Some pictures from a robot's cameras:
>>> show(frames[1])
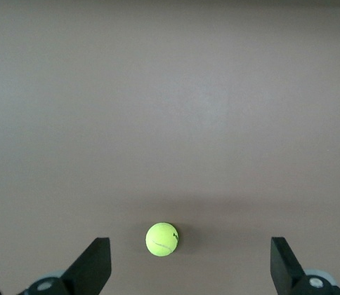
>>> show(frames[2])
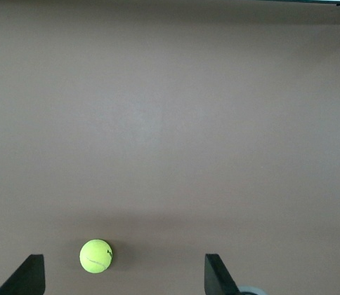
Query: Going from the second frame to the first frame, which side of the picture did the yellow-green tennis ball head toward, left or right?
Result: Right
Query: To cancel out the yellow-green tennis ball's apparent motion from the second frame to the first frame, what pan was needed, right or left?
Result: Right
